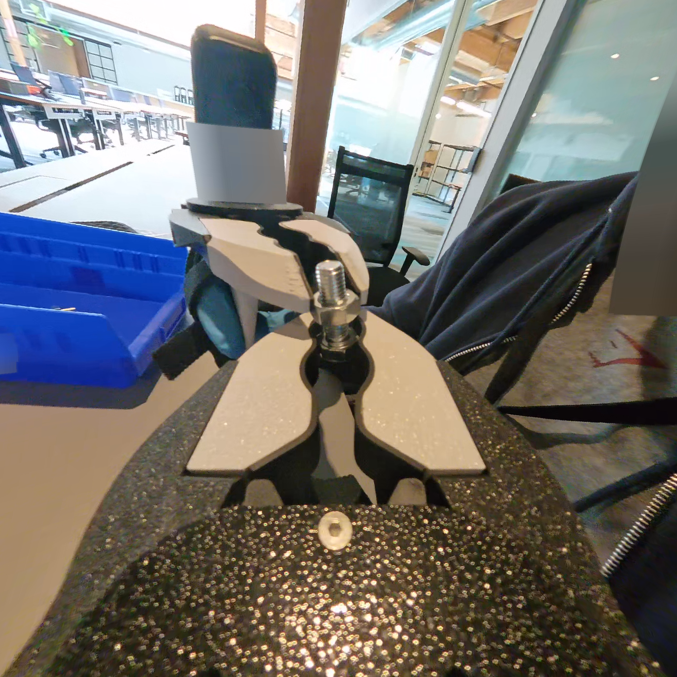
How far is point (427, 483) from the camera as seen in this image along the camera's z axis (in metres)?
0.062

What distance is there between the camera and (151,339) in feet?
1.033

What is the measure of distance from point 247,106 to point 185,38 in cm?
685.5

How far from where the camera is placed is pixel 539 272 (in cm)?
25.0

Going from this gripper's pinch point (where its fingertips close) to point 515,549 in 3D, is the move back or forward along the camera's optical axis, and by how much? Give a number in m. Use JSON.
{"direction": "back", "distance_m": 0.096}

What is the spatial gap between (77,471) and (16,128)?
5835 millimetres

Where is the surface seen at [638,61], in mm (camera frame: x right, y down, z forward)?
(1375, -1269, 1303)

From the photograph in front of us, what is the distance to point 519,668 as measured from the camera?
0.036 m

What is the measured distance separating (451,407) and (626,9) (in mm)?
2406

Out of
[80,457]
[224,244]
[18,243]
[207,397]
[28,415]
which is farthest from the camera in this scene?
[18,243]

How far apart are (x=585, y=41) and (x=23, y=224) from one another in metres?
2.463

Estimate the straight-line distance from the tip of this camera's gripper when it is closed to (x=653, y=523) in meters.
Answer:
0.197

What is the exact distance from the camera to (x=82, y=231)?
39.3 centimetres

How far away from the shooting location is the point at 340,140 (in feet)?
13.480

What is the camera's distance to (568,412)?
199 mm

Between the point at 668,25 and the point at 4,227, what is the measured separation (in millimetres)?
2358

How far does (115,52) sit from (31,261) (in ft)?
22.689

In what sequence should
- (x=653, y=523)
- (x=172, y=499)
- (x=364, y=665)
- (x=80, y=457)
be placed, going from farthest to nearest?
(x=80, y=457) → (x=653, y=523) → (x=172, y=499) → (x=364, y=665)

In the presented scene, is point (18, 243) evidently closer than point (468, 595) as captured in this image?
No

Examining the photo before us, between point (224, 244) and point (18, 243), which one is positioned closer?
point (224, 244)

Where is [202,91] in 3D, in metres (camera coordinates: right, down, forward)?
(-0.074, -0.135, 0.155)

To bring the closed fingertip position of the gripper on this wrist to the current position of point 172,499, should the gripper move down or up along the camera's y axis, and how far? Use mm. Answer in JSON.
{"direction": "down", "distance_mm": 44}

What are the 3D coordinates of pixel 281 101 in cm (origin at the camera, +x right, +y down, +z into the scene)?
(-96.6, -399.9, 479.0)

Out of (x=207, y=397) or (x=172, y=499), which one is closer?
(x=172, y=499)

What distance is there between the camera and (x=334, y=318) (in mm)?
100

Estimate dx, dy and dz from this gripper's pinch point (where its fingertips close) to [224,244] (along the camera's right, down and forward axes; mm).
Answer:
(-46, -27, -26)

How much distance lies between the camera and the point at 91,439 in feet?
0.858
